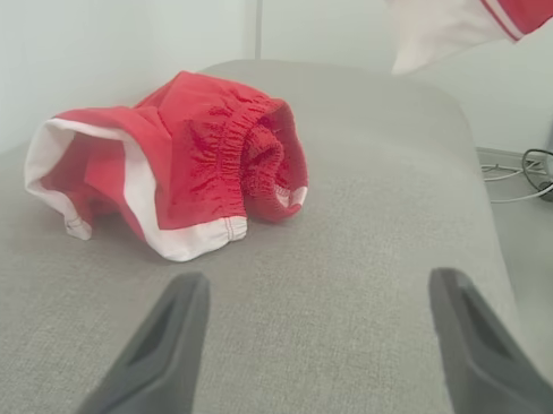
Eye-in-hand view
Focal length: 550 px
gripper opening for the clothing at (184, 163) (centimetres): 11
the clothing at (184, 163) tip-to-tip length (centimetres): 18
